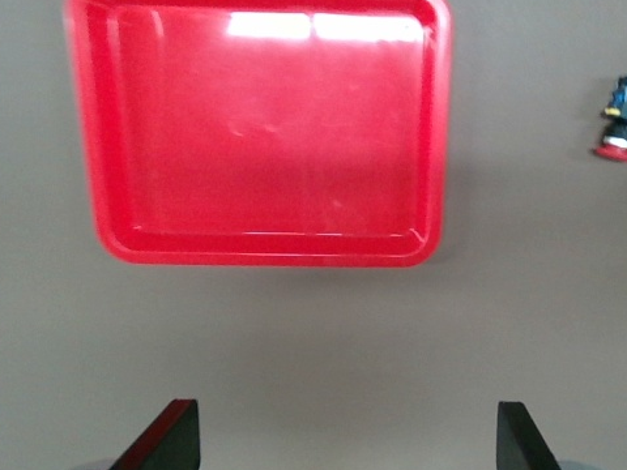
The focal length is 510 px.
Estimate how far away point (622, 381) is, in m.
0.58
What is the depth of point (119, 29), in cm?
46.1
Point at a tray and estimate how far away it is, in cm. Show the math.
Pixel: (265, 111)
Edges: (82, 115), (446, 126)
Apparent span = sqrt((446 - 82)^2 + (126 - 115)^2) = 364 px
True span ≈ 33.3 cm
Depth = focal length * true span / apparent span = 510 * 33.3 / 364 = 46.7 cm
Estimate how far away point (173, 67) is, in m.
0.47
